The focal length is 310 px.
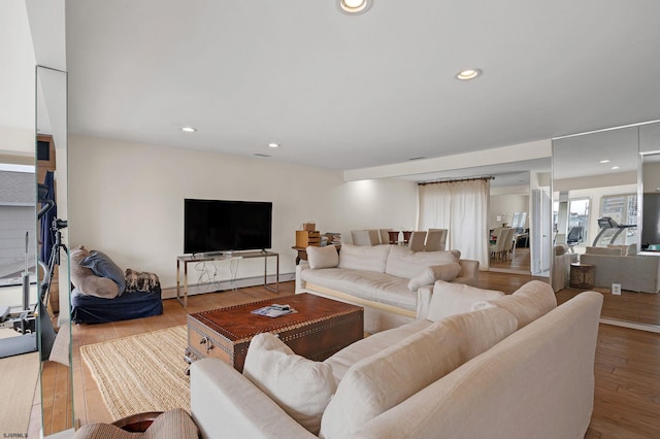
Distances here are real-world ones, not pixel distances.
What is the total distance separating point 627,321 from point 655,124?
2218 millimetres

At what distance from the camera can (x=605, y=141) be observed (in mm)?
3668

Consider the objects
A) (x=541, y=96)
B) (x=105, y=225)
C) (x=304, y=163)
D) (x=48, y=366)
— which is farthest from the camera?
(x=304, y=163)

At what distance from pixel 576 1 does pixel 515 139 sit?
2856 mm

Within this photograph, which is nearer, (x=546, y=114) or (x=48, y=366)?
(x=48, y=366)

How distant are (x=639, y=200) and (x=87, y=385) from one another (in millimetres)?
5651

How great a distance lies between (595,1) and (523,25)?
29 centimetres

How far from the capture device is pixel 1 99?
2.61 meters

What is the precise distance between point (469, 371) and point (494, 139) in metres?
3.89

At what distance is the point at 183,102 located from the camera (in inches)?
111

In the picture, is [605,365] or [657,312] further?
[657,312]

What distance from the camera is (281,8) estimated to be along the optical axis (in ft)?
5.06

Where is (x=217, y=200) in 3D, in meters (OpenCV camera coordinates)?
(-1.76, -0.30, 4.84)

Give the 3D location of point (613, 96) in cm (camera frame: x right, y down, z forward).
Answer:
(240, -105, 263)

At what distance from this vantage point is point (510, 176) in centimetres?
691

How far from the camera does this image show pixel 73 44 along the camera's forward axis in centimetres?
186

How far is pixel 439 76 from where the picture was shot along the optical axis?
2.28 m

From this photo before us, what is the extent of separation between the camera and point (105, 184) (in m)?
4.14

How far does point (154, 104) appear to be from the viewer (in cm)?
287

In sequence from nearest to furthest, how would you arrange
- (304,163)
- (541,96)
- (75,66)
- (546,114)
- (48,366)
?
(48,366), (75,66), (541,96), (546,114), (304,163)

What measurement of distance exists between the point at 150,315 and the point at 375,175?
4.58m

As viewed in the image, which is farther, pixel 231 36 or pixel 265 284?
pixel 265 284

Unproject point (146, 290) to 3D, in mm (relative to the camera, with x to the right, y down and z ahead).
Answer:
(-2310, 891, 3910)
